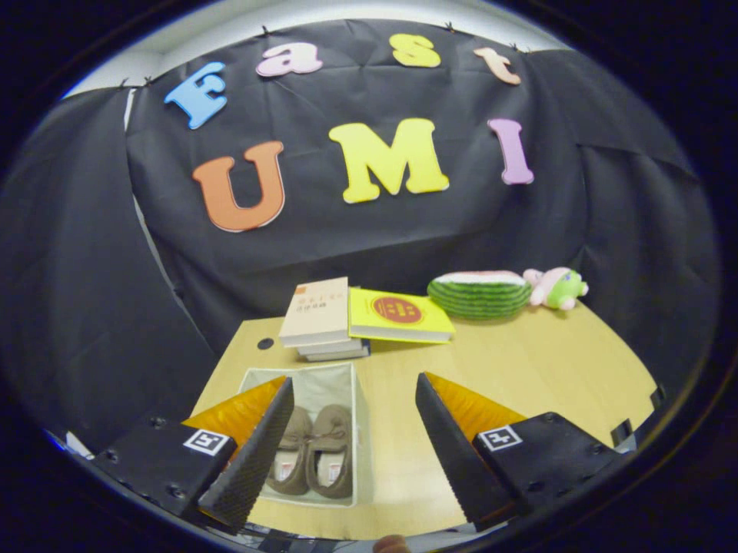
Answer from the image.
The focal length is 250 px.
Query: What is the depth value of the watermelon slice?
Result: 0.595m
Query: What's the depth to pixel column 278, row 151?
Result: 0.683m
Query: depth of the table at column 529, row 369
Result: 0.434m
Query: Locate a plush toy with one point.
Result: column 556, row 288
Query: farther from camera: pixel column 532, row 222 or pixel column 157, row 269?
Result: Pixel column 532, row 222
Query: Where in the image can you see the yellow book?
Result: column 398, row 315
